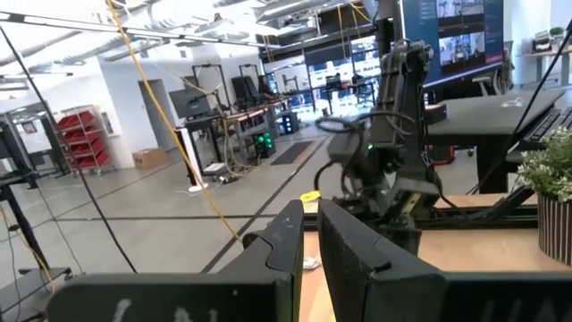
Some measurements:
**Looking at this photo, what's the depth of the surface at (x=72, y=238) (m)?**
3.40 m.

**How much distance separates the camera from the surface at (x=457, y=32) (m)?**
1.05 m.

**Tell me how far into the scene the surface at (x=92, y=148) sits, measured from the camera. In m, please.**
5.92 m.

